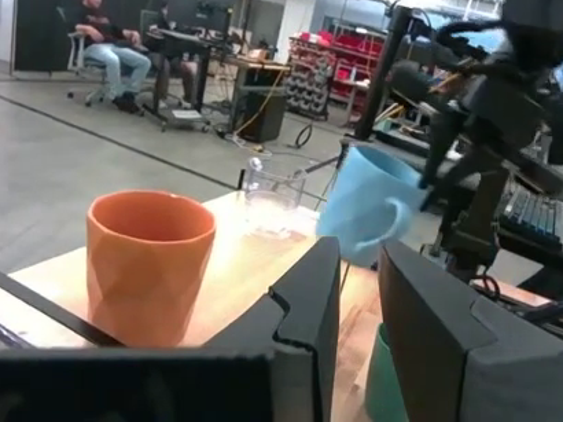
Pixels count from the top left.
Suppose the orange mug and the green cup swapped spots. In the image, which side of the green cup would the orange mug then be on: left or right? right
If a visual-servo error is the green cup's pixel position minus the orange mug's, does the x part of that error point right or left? right
